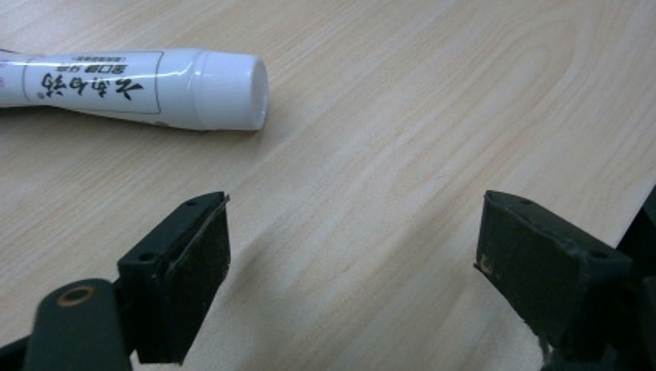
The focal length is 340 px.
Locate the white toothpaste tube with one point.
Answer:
(140, 87)

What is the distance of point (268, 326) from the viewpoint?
4.05 inches

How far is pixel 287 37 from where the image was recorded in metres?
0.15

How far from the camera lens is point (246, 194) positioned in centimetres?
12.2

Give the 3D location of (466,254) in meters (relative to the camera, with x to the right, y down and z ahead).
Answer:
(0.047, 0.023, 0.111)

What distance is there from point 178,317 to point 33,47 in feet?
0.55

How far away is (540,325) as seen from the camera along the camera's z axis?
70 millimetres

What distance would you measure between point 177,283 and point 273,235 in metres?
0.05

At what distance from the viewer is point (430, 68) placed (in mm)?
145

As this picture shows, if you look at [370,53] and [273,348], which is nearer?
[273,348]

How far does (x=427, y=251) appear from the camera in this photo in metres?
0.11

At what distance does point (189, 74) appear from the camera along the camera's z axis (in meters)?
0.11

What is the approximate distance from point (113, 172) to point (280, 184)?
0.07 meters

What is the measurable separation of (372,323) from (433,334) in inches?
0.74

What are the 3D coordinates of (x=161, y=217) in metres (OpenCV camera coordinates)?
(-0.059, 0.012, 0.119)

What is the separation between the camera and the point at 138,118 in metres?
0.12

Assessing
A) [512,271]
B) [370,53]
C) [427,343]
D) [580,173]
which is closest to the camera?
[512,271]

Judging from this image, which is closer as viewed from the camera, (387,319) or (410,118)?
(387,319)
